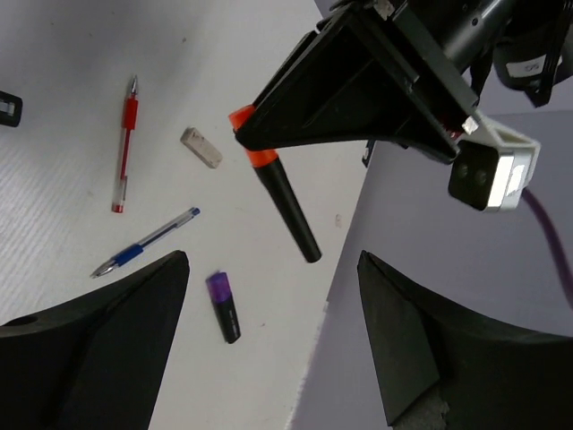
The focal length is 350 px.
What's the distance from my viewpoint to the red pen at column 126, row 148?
348 mm
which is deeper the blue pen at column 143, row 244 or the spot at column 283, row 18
The spot at column 283, row 18
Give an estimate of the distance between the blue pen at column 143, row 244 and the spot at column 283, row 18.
384 mm
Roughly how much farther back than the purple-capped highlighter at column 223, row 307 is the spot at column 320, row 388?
198 mm
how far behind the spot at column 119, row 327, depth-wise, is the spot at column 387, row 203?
664 mm
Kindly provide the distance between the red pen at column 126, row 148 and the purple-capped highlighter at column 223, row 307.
231 mm
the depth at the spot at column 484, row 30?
181 mm
